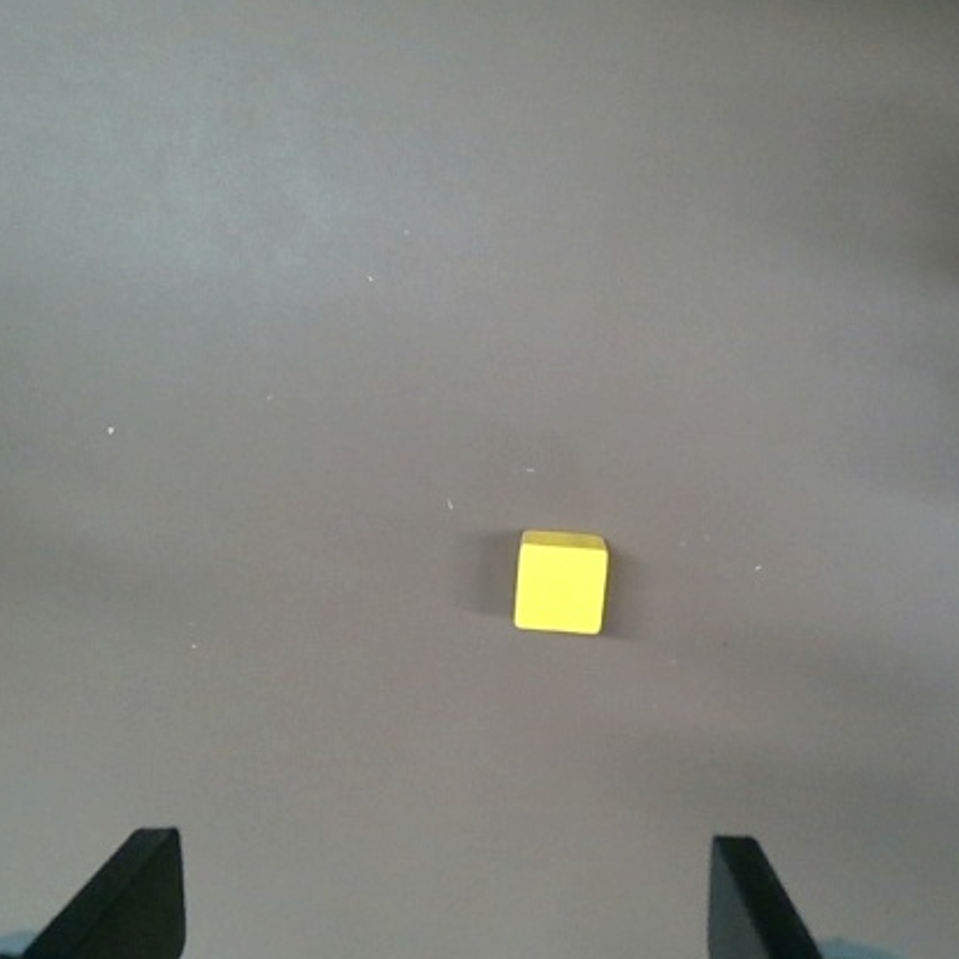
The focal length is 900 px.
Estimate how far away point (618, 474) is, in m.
0.542
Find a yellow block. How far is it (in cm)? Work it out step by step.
Pixel: (563, 567)
Edges: (557, 629), (566, 532)
Span in the image = sqrt((566 - 557)^2 + (629 - 532)^2) = 97 px
Physical span ≈ 5.6 cm
Depth = focal length * physical span / span in the image = 900 * 5.6 / 97 = 52.0 cm
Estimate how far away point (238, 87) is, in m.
0.518
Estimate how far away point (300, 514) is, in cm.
56.0
